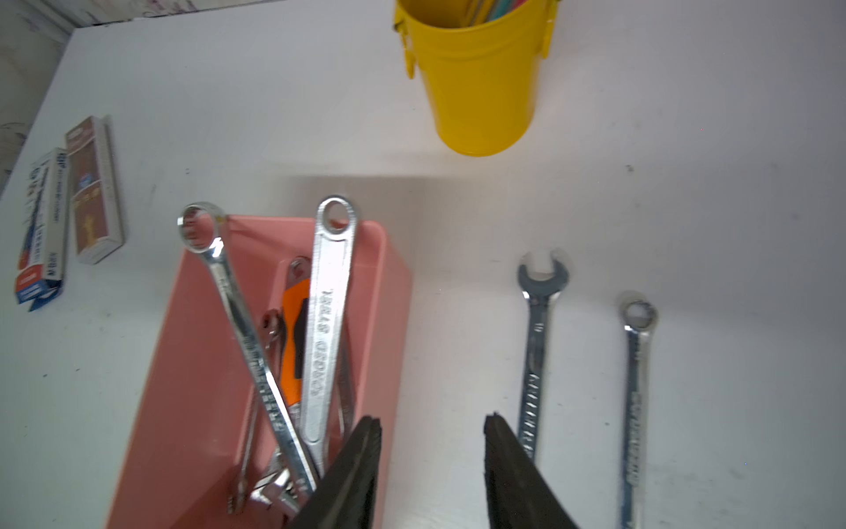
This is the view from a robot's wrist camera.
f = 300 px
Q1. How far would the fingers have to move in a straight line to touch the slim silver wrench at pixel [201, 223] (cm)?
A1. About 21.4 centimetres

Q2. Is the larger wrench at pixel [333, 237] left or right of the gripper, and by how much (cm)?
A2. Left by 5.6 centimetres

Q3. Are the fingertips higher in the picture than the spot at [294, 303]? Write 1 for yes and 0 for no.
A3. 0

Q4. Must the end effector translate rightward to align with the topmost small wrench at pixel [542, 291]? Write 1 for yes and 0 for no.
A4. 1

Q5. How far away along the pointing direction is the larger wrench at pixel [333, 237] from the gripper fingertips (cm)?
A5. About 10.6 centimetres

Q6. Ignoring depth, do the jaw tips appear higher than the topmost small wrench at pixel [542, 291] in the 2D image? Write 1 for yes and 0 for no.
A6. 0

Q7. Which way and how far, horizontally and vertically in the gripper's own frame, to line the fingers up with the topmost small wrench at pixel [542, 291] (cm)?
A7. Right by 9.0 centimetres, down by 3.2 centimetres

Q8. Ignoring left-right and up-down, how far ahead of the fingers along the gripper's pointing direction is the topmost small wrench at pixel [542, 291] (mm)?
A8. About 133 millimetres

